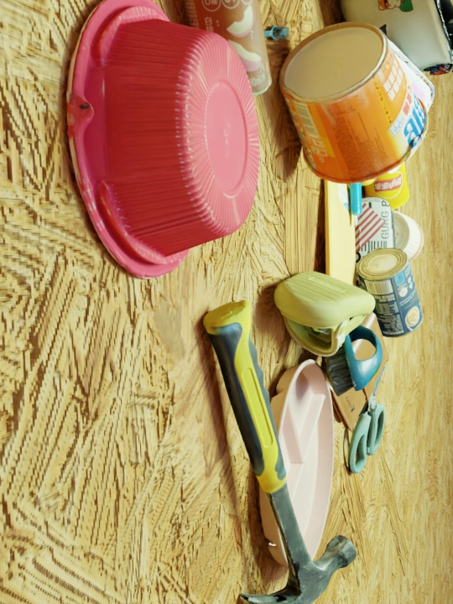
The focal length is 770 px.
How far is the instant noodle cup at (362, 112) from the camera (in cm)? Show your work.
Edge pixels: (317, 32), (384, 173)
Actual size across the line of sight ≈ 17.0 cm
Size in the image = √((384 − 317)² + (173 − 32)²) = 156 px
Distance from the camera = focal length × actual size / size in the image = 770 × 17.0 / 156 = 83.9 cm
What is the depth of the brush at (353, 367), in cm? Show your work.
Edge pixels: (378, 338), (331, 388)
Actual size across the line of sight ≈ 8.2 cm
Size in the image = √((378 − 331)² + (388 − 338)²) = 69 px
Distance from the camera = focal length × actual size / size in the image = 770 × 8.2 / 69 = 91.5 cm
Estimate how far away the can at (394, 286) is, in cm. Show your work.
Edge pixels: (375, 249), (407, 334)
Actual size across the line of sight ≈ 13.0 cm
Size in the image = √((407 − 375)² + (334 − 249)²) = 91 px
Distance from the camera = focal length × actual size / size in the image = 770 × 13.0 / 91 = 110.0 cm
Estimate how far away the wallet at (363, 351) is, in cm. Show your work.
Edge pixels: (374, 313), (348, 429)
Actual size across the line of sight ≈ 16.0 cm
Size in the image = √((374 − 348)² + (429 − 313)²) = 119 px
Distance from the camera = focal length × actual size / size in the image = 770 × 16.0 / 119 = 103.5 cm
